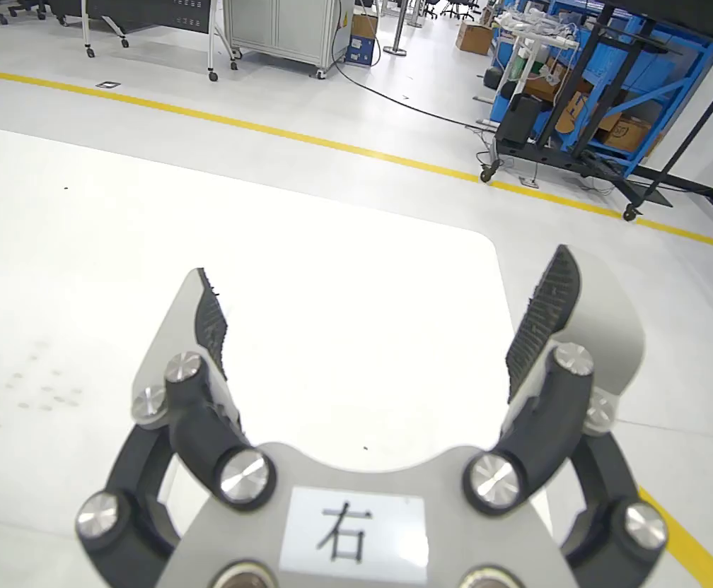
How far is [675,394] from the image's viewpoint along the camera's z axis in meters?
1.24

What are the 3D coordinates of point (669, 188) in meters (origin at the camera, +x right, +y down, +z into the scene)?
(2.450, -0.802, 2.397)

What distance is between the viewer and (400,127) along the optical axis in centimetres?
234.2

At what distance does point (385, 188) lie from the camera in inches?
72.07

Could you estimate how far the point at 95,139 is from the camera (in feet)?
5.81

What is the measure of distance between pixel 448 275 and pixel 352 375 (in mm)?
184

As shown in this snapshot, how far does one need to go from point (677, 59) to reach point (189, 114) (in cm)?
316.9

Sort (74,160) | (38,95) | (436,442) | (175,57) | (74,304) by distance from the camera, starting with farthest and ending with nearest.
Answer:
(175,57), (38,95), (74,160), (74,304), (436,442)

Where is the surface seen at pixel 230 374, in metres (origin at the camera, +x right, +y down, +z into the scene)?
(-0.109, 0.072, 0.312)

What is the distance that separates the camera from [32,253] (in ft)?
1.17

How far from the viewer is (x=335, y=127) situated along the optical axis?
2209 mm

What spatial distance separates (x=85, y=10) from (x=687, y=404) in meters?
4.31

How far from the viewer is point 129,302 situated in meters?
0.34

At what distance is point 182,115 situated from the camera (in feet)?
6.71

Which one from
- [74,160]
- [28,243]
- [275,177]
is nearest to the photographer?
[28,243]

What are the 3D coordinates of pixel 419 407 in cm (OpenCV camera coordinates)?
(6.0, 10.1, 31.8)

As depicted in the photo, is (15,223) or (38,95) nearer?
(15,223)

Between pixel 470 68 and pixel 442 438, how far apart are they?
4537mm

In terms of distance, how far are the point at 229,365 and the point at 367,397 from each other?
0.13 metres

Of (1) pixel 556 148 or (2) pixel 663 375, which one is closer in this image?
(2) pixel 663 375

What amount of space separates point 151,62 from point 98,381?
3345 mm

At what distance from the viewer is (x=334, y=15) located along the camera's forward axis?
242.9 centimetres

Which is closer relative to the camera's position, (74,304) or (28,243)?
(74,304)
